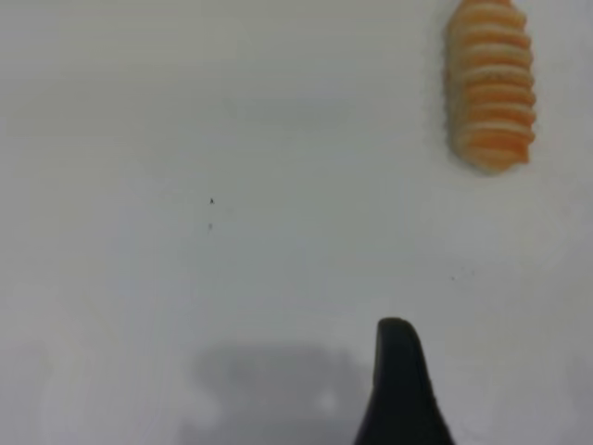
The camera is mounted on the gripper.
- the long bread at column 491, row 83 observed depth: 428 millimeters.
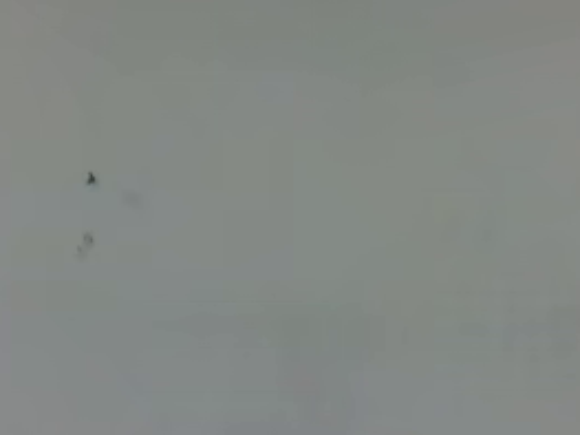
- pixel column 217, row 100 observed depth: 450 millimeters.
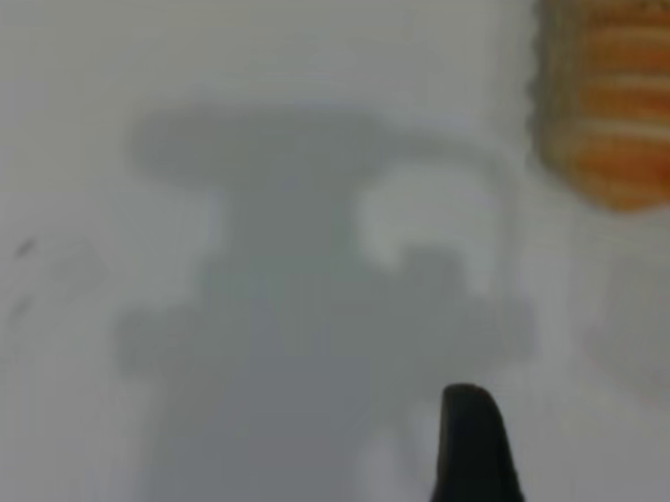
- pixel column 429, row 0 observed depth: 301 millimeters.
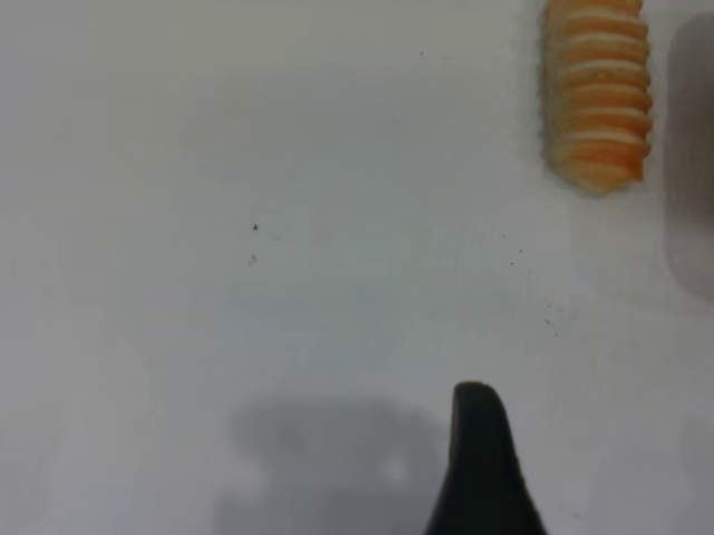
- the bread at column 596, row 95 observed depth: 417 millimeters.
